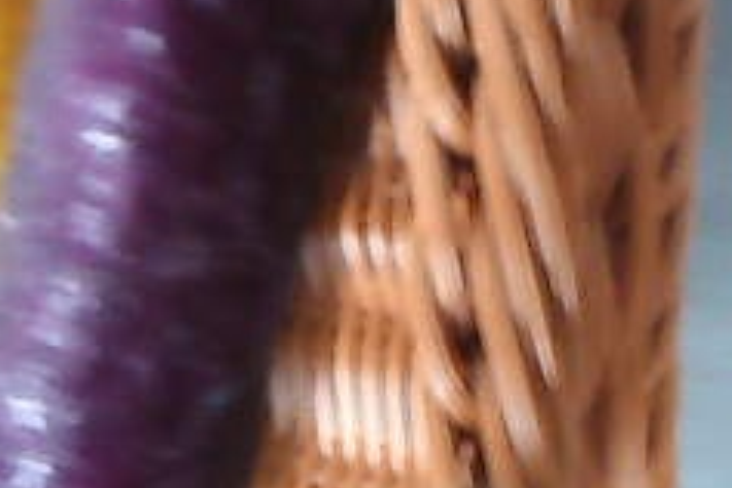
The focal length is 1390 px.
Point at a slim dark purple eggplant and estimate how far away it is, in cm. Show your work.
Pixel: (214, 13)
Endpoints: (30, 61), (328, 154)
Size in pixels = √((328 - 30)² + (154 - 61)²) = 312 px
Physical size ≈ 3.3 cm
Depth = focal length · physical size / size in pixels = 1390 · 3.3 / 312 = 14.7 cm
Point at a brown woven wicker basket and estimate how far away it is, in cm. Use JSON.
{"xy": [474, 390], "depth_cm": 11.1}
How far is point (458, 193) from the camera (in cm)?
11.1
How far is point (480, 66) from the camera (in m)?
0.108
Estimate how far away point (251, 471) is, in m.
0.177
